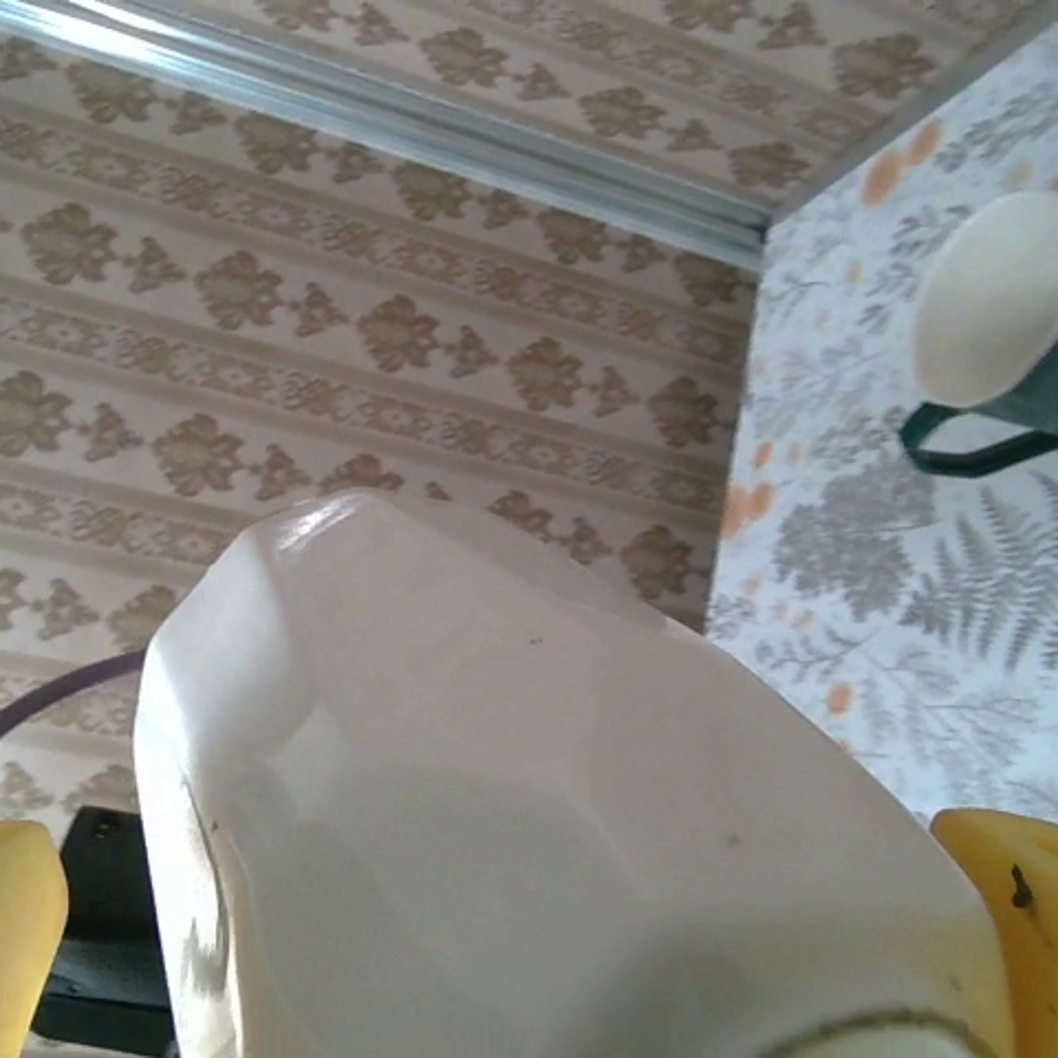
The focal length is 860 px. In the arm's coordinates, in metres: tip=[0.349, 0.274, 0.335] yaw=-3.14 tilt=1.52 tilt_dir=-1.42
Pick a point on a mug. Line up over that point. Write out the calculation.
Mug: pixel (1010, 347)
Where the gripper would land: right of the picture
Gap right in the picture ≈ 0.022 m (as if seen from straight overhead; perspective puts the point's pixel left of the landing spot)
Gap up in the picture ≈ 0.235 m
Picture right, in the arm's axes = (cos(yaw), sin(yaw)) = (cos(-3.14), sin(-3.14)) = (-1.000, -0.002)
Picture up, in the arm's axes = (-sin(yaw), cos(yaw)) = (0.002, -1.000)
Move = gap right × picture right + gap up × picture up = 0.022 × (-1.000, -0.002) + 0.235 × (0.002, -1.000) = (-0.022, -0.235) m
Target = tip + move = (0.349, 0.274) + (-0.022, -0.235) = (0.327, 0.039) m
Length of the move = √((-0.022)² + (-0.235)²) = 0.236 m
Lined up already (within 0.02 m)? 0.236 ≥ 0.02, so no
